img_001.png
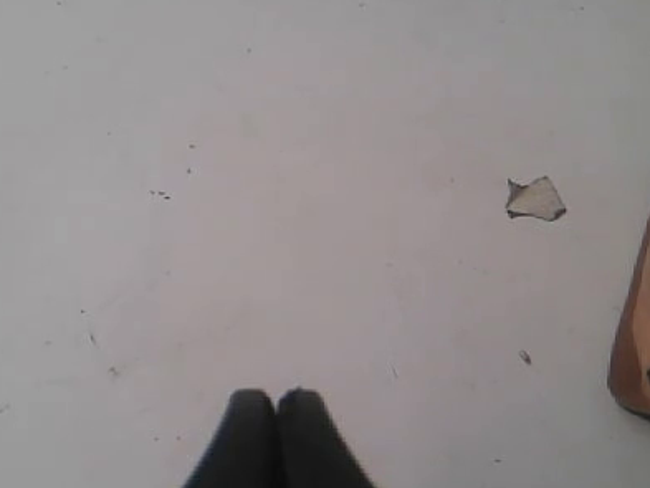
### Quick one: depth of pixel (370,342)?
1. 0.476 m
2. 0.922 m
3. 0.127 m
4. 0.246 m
4. 0.246 m

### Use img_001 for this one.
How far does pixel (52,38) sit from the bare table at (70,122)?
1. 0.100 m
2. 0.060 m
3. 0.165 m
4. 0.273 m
2. 0.060 m

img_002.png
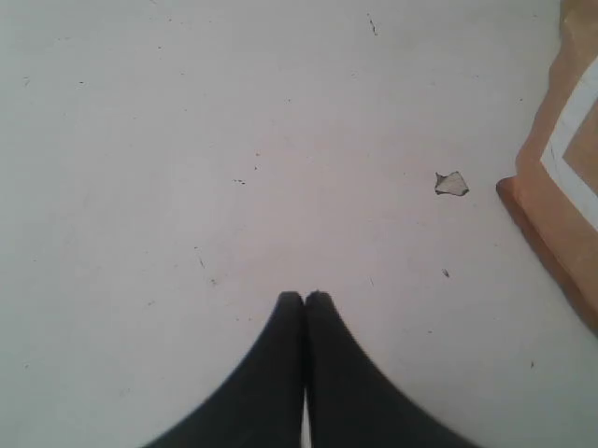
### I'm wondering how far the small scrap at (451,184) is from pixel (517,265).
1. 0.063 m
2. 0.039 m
1. 0.063 m

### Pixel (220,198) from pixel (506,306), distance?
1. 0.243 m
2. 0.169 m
2. 0.169 m

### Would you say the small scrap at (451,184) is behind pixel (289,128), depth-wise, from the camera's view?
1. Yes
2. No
2. No

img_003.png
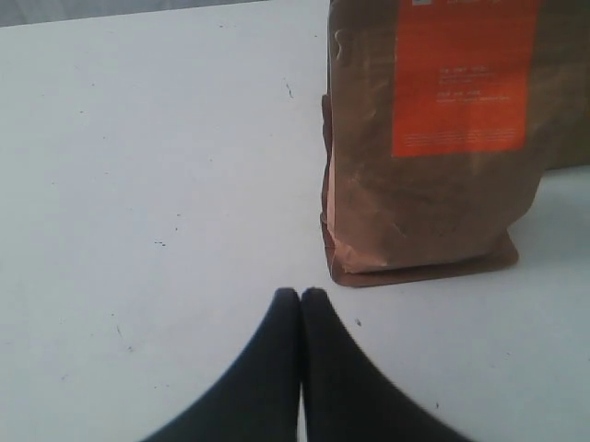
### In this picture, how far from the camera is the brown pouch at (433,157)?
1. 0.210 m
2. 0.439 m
1. 0.210 m

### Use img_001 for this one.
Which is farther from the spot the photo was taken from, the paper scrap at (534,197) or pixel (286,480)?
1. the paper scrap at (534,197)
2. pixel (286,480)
1. the paper scrap at (534,197)

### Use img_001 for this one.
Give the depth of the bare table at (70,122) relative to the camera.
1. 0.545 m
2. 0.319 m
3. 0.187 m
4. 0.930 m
2. 0.319 m

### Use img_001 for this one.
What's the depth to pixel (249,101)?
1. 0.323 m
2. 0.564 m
1. 0.323 m

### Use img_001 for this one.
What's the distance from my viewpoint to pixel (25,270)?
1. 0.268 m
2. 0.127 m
1. 0.268 m

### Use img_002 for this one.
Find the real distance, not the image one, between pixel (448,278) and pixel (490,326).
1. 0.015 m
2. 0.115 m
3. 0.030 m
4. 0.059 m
3. 0.030 m

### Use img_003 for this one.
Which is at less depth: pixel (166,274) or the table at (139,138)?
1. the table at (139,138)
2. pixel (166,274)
2. pixel (166,274)

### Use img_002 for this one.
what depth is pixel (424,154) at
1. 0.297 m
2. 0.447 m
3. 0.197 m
1. 0.297 m

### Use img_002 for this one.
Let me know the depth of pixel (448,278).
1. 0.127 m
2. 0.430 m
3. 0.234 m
3. 0.234 m

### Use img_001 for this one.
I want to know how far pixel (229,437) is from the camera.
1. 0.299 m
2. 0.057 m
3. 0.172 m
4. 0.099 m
4. 0.099 m

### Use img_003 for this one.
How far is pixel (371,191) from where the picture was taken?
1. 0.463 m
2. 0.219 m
2. 0.219 m

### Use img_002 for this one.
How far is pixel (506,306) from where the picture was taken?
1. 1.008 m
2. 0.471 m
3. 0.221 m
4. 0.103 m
3. 0.221 m

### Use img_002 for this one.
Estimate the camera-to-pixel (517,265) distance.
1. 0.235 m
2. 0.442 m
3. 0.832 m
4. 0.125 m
1. 0.235 m

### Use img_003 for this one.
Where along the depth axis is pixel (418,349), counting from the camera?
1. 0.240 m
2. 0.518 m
1. 0.240 m

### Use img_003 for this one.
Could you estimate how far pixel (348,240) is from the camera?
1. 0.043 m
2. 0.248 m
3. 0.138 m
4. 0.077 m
2. 0.248 m

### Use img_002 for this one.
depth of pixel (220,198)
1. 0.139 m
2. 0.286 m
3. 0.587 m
2. 0.286 m

